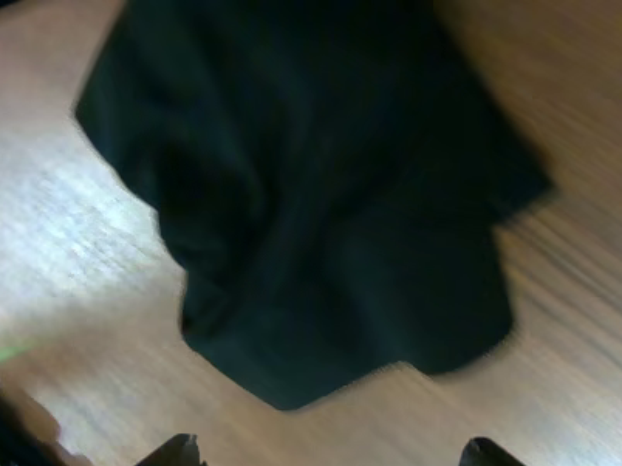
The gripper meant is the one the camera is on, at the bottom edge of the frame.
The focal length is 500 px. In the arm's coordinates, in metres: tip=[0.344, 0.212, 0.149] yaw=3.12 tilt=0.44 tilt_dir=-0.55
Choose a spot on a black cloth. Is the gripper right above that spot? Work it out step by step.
Black cloth: pixel (294, 121)
Where the gripper would land: (453, 289)
Gap right in the picture ≈ -0.079 m
Gap up in the picture ≈ 0.076 m
Picture right, in the arm's axes = (cos(yaw), sin(yaw)) = (cos(3.12), sin(3.12)) = (-1.000, 0.022)
Picture up, in the arm's axes = (-sin(yaw), cos(yaw)) = (-0.022, -1.000)
Move = gap right * picture right + gap up * picture up = -0.079 * (-1.000, 0.022) + 0.076 * (-0.022, -1.000) = (0.077, -0.078) m
Goal = tip + move = (0.344, 0.212) + (0.077, -0.078) = (0.421, 0.134) m
Distance to move = sqrt(0.077^2 + (-0.078)^2) = 0.110 m
Lined up (within 0.02 m)? 0.110 >= 0.02, so no
